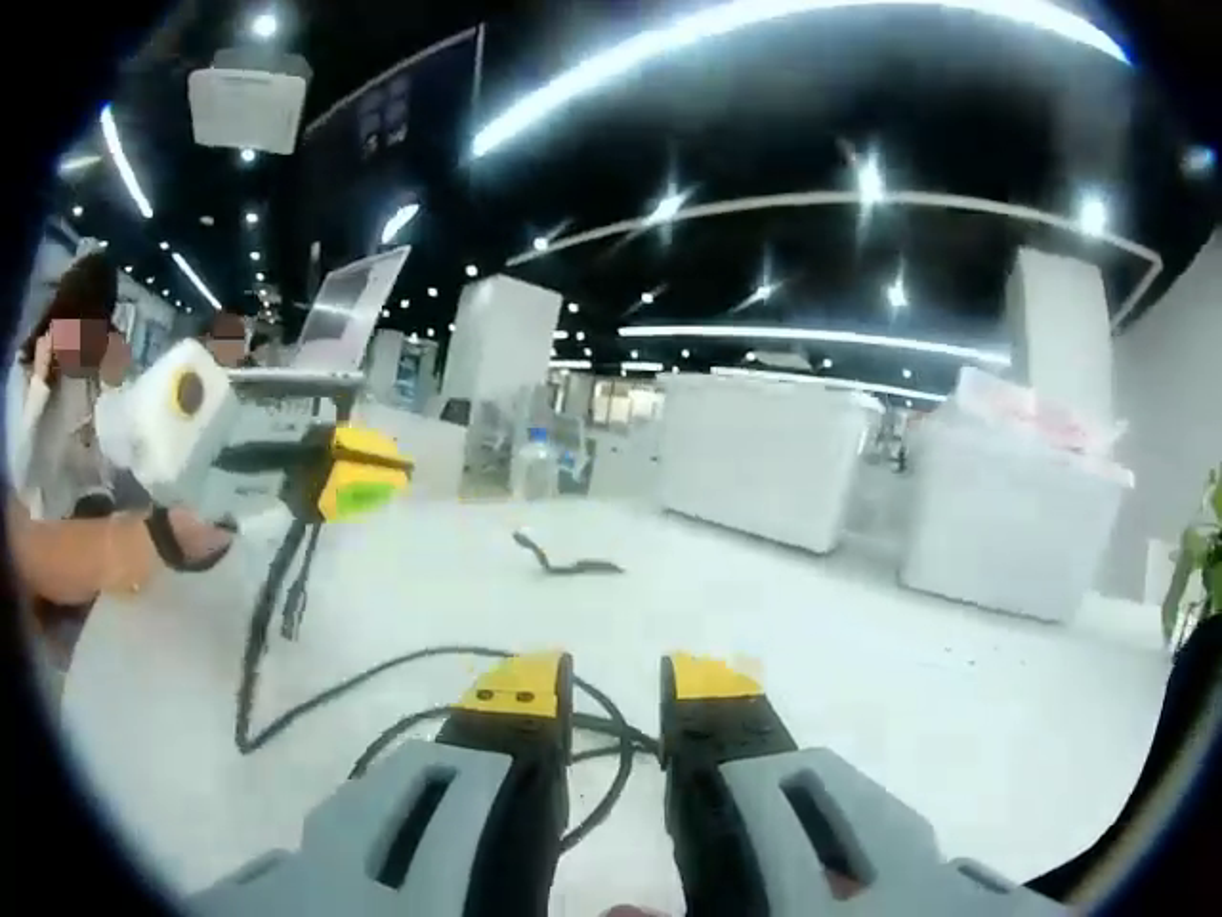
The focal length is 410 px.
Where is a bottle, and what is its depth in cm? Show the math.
Position in the image: (537, 469)
Opposite edges: (535, 428), (535, 499)
Span in the image = 499 - 428 = 71 px
Real span ≈ 9.5 cm
Distance from the camera = focal length · real span / span in the image = 410 · 9.5 / 71 = 54.9 cm
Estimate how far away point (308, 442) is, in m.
0.166
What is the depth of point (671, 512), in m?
0.805
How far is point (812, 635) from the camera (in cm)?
32.8
